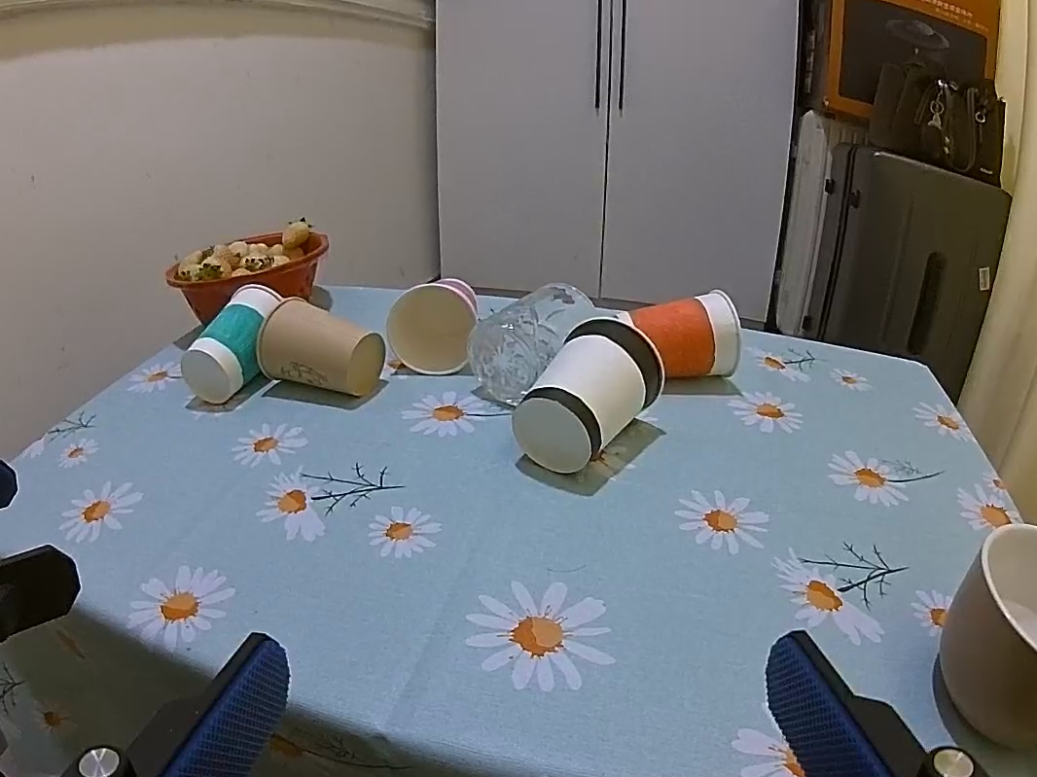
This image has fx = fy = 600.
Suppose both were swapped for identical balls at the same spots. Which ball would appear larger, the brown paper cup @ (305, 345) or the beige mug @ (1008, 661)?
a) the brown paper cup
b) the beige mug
b)
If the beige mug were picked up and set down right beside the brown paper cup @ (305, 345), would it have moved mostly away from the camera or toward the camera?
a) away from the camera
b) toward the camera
a)
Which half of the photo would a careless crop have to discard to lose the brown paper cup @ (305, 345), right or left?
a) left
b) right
a)
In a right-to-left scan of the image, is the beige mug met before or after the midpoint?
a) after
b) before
b)
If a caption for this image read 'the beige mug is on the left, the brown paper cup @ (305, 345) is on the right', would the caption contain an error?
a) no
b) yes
b)
